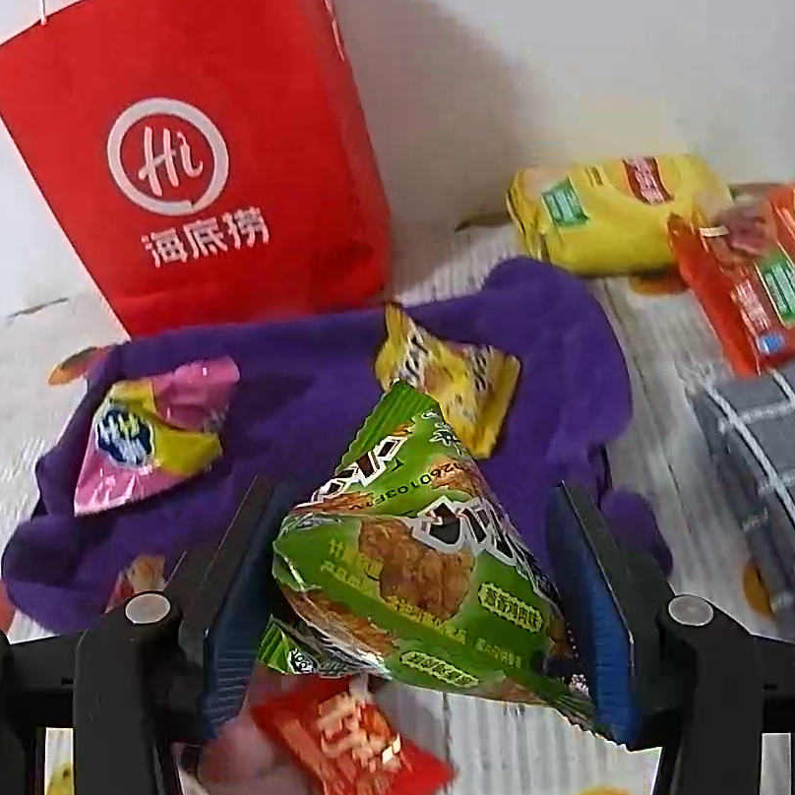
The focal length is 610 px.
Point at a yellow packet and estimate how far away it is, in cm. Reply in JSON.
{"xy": [447, 378], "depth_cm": 31.9}
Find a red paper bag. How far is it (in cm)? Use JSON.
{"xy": [202, 159], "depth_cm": 35.2}
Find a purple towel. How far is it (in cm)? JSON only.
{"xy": [308, 386], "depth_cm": 38.6}
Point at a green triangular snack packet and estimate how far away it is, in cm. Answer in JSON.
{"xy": [417, 554], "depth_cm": 8.6}
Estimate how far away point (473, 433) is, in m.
0.32
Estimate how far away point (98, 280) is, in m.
0.42
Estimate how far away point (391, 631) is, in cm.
8.0
